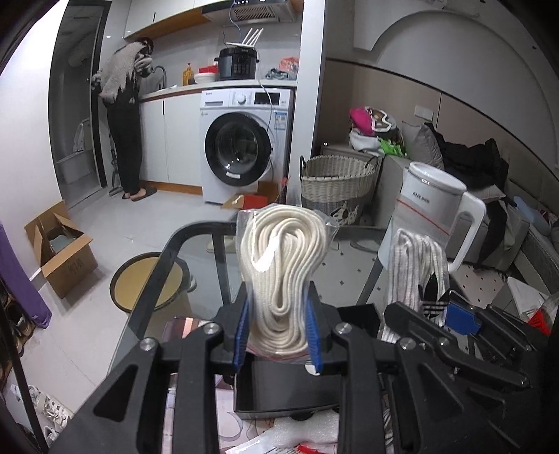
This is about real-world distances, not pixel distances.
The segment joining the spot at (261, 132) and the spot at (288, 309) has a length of 119.3cm.
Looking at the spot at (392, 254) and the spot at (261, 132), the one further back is the spot at (261, 132).
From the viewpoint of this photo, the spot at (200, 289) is 38.9cm away.
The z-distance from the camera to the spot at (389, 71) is 121.9cm.
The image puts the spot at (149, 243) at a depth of 112.2cm.
